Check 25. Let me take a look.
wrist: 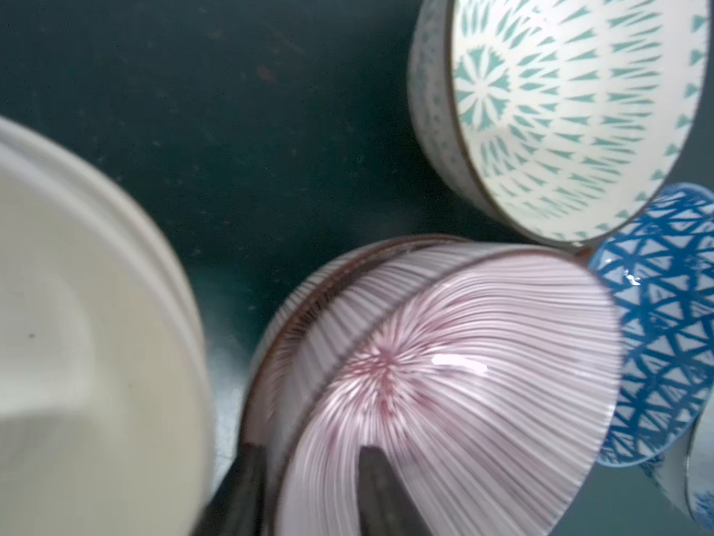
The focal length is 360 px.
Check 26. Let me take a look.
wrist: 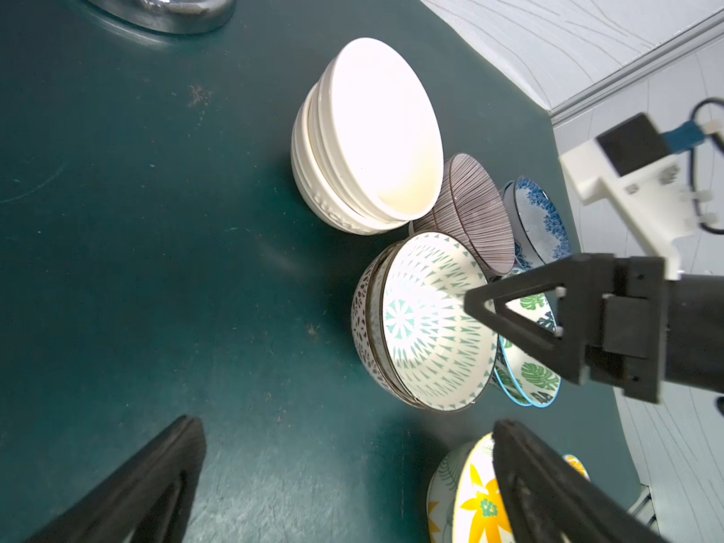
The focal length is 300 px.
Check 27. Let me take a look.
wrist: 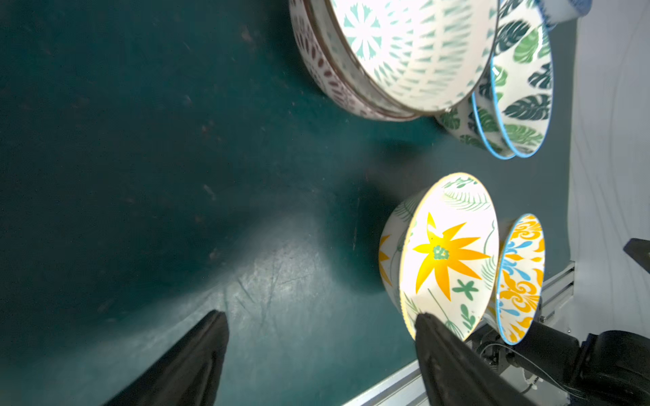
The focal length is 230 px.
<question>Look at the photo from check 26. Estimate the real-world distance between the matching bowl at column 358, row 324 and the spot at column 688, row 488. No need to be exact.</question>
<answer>Close to 71 centimeters.</answer>
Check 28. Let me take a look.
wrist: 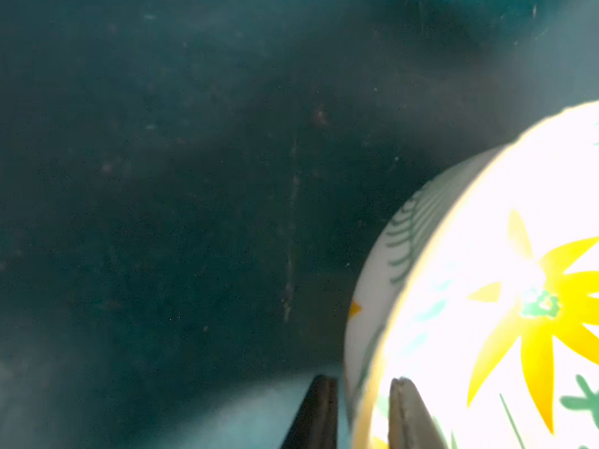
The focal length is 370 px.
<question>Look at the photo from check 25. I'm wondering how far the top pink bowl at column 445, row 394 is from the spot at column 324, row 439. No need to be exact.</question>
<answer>They're about 5 centimeters apart.</answer>
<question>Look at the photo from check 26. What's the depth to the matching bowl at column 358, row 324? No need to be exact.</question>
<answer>Roughly 21 centimeters.</answer>
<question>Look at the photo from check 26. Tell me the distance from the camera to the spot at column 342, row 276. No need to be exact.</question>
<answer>About 26 centimeters.</answer>
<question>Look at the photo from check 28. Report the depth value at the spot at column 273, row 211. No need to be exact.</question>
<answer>Somewhere near 10 centimeters.</answer>
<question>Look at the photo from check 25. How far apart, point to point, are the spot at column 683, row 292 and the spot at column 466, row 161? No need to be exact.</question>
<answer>I get 16 centimeters.</answer>
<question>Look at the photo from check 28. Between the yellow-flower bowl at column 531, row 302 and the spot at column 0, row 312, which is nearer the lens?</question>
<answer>The spot at column 0, row 312.</answer>
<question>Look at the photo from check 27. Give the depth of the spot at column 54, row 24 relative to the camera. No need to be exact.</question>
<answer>The depth is 10 centimeters.</answer>
